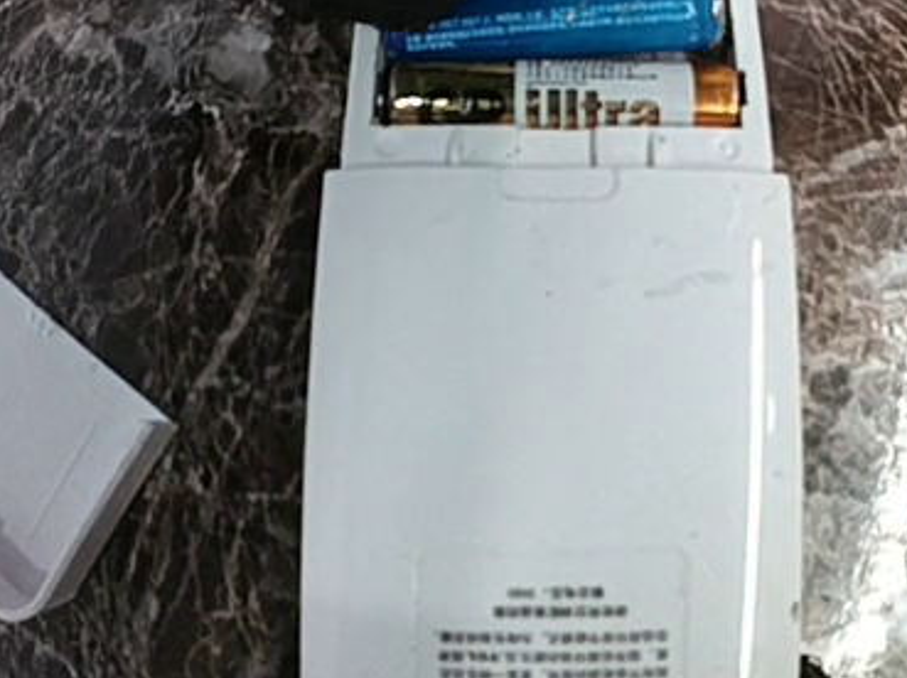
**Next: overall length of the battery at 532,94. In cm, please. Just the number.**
4.3

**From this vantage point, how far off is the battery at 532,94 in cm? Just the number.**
9.8

